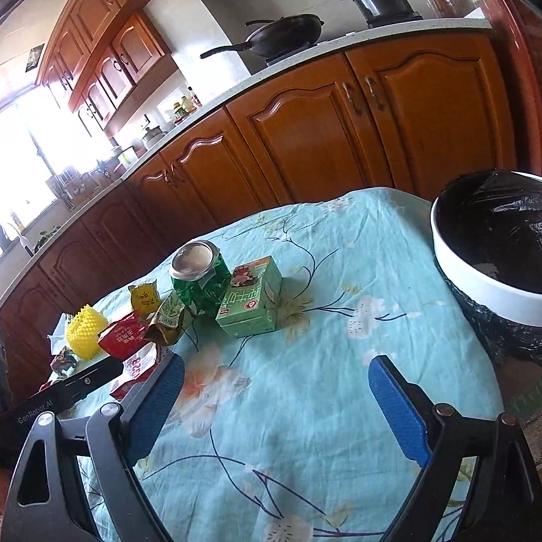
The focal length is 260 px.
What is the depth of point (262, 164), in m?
0.883
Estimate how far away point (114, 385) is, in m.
0.245
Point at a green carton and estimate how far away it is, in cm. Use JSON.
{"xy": [247, 311], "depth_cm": 22.7}
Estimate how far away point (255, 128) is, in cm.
77.3
